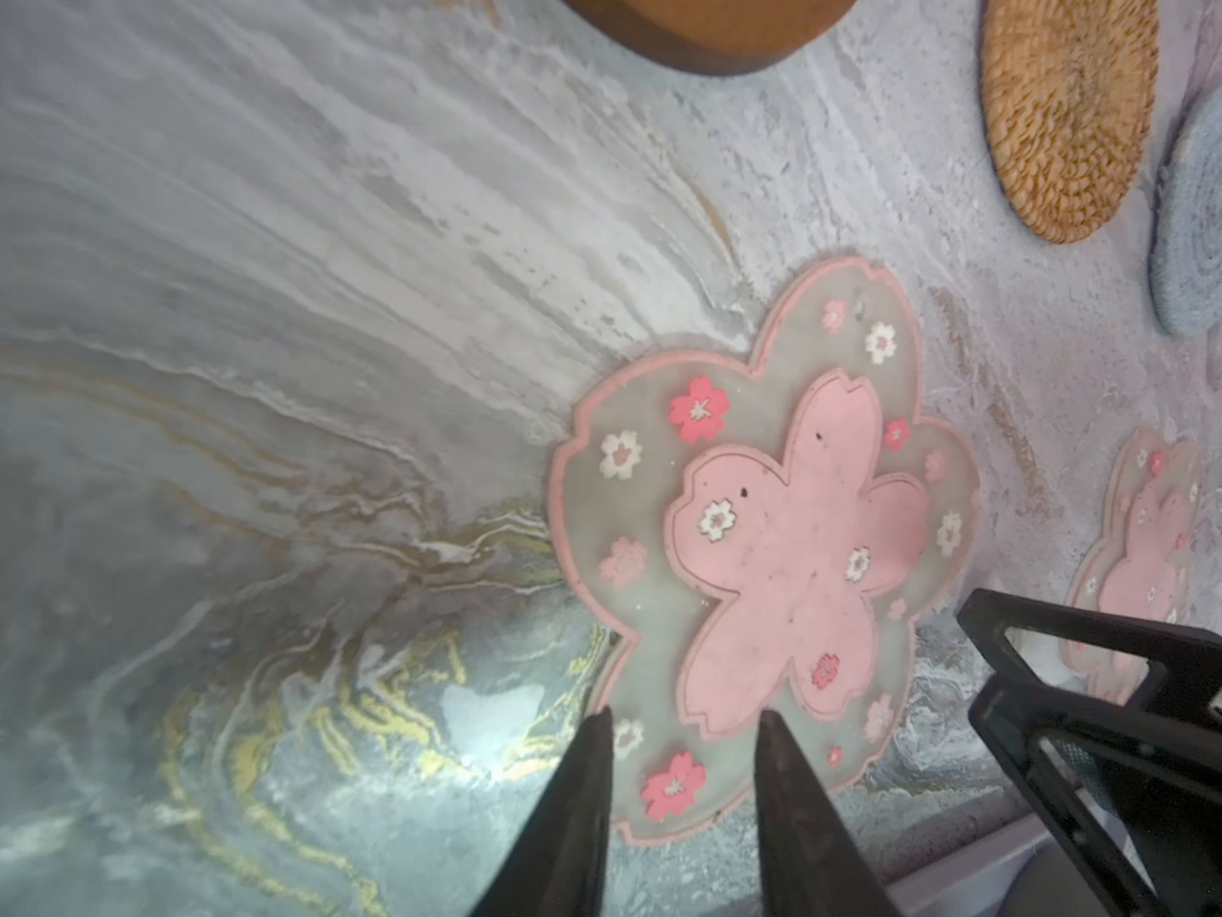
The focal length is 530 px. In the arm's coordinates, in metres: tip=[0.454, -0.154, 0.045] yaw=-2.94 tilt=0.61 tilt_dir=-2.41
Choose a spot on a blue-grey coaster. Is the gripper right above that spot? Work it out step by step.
Blue-grey coaster: at (1211, 176)
Where the gripper would land: (604, 648)
Offset right in the picture ≈ 0.299 m
Offset up in the picture ≈ 0.135 m
Picture right, in the arm's axes = (cos(yaw), sin(yaw)) = (cos(-2.94), sin(-2.94)) = (-0.980, -0.200)
Picture up, in the arm's axes = (-sin(yaw), cos(yaw)) = (0.200, -0.980)
Move = offset right · picture right + offset up · picture up = 0.299 · (-0.980, -0.200) + 0.135 · (0.200, -0.980) = (-0.266, -0.192) m
Target = tip + move = (0.454, -0.154) + (-0.266, -0.192) = (0.188, -0.346) m
Distance to move = √((-0.266)² + (-0.192)²) = 0.328 m
Lined up (within 0.02 m)? 0.328 ≥ 0.02, so no
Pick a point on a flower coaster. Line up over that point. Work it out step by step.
Flower coaster: at (766, 496)
Where the gripper would land: (604, 648)
Offset right in the picture ≈ 0.046 m
Offset up in the picture ≈ 0.027 m
Picture right, in the arm's axes = (cos(yaw), sin(yaw)) = (cos(-2.94), sin(-2.94)) = (-0.980, -0.200)
Picture up, in the arm's axes = (-sin(yaw), cos(yaw)) = (0.200, -0.980)
Move = offset right · picture right + offset up · picture up = 0.046 · (-0.980, -0.200) + 0.027 · (0.200, -0.980) = (-0.040, -0.036) m
Target = tip + move = (0.454, -0.154) + (-0.040, -0.036) = (0.414, -0.190) m
Distance to move = √((-0.040)² + (-0.036)²) = 0.054 m
Lined up before the move (within 0.02 m)? 0.054 ≥ 0.02, so no
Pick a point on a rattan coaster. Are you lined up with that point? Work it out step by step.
Rattan coaster: at (1070, 28)
Where the gripper would land: (604, 648)
Offset right in the picture ≈ 0.165 m
Offset up in the picture ≈ 0.160 m
Picture right, in the arm's axes = (cos(yaw), sin(yaw)) = (cos(-2.94), sin(-2.94)) = (-0.980, -0.200)
Picture up, in the arm's axes = (-sin(yaw), cos(yaw)) = (0.200, -0.980)
Move = offset right · picture right + offset up · picture up = 0.165 · (-0.980, -0.200) + 0.160 · (0.200, -0.980) = (-0.130, -0.190) m
Target = tip + move = (0.454, -0.154) + (-0.130, -0.190) = (0.324, -0.344) m
Distance to move = √((-0.130)² + (-0.190)²) = 0.230 m
Lined up (within 0.02 m)? 0.230 ≥ 0.02, so no
